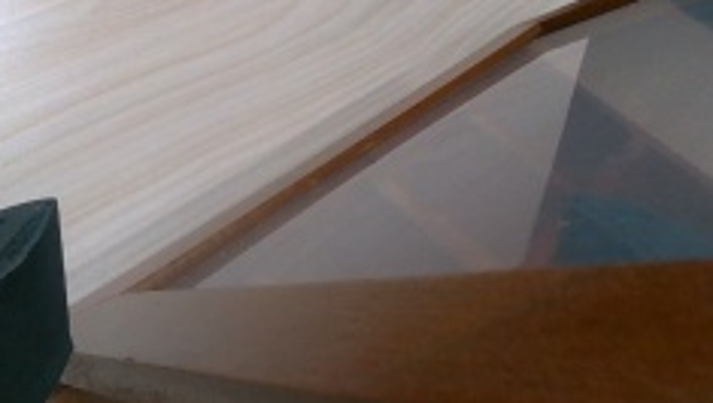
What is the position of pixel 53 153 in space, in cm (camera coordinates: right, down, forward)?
(-12.5, -2.0, 25.4)

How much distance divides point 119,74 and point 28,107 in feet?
0.155

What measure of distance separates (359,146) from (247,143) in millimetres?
68

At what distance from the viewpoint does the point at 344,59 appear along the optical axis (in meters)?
0.358

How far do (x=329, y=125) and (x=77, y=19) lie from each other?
13.5 cm

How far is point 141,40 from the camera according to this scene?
1.026 ft

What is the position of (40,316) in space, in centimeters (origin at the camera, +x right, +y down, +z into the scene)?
(-3.9, 1.4, 7.6)

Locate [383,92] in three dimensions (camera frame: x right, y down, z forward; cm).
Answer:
(1.3, -5.8, 35.2)

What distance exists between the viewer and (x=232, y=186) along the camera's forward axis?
27.7 cm

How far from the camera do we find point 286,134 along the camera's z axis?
30.7cm

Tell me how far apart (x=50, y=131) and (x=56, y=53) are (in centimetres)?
5.1

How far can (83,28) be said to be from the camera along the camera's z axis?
0.996 feet

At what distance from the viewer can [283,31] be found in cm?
35.6

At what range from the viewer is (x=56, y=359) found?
0.080 meters

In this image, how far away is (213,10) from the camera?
347mm

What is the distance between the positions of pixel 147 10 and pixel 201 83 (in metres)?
0.057

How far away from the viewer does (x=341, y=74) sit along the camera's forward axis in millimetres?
350
